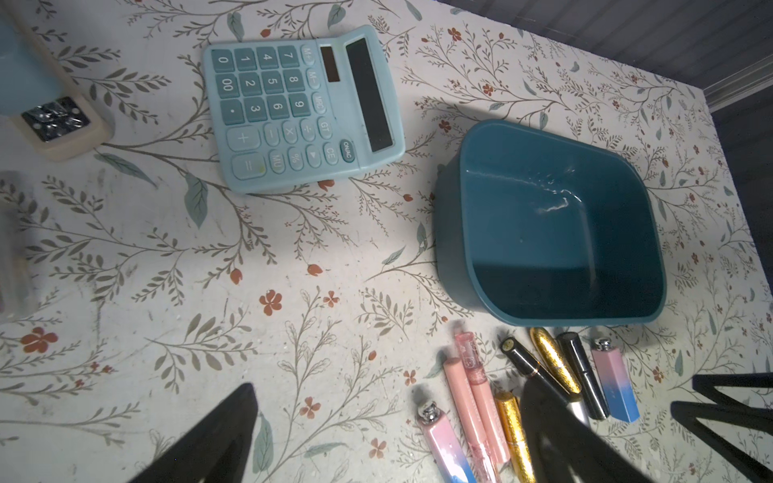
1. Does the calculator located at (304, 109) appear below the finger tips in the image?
no
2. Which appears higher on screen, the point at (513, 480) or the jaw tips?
the jaw tips
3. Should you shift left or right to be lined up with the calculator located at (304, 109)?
left
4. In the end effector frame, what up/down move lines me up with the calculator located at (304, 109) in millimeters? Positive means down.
-78
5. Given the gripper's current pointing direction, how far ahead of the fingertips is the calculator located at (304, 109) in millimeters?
183
